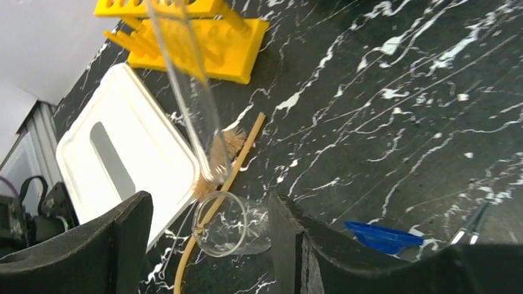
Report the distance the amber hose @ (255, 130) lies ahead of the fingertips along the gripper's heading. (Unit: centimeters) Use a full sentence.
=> In the pointing direction, the distance still to close between the jaws and the amber hose @ (255, 130) is 18.1 centimeters.
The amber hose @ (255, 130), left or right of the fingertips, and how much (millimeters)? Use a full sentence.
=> In the left-right direction, the amber hose @ (255, 130) is displaced from the claw by 44 millimeters to the right.
